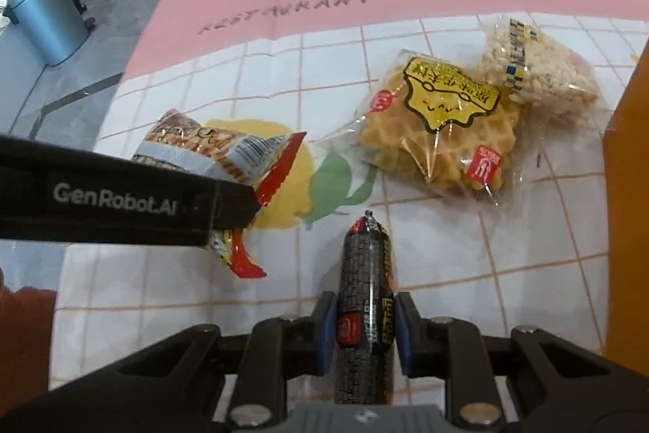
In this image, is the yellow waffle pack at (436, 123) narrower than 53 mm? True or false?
false
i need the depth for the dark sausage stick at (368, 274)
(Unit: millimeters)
about 134 mm
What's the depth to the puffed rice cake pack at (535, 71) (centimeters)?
about 19.3 cm
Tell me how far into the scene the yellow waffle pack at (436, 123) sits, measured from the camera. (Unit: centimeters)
about 19.3 cm
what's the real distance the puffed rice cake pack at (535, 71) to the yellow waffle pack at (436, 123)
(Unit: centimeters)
about 6.7 cm
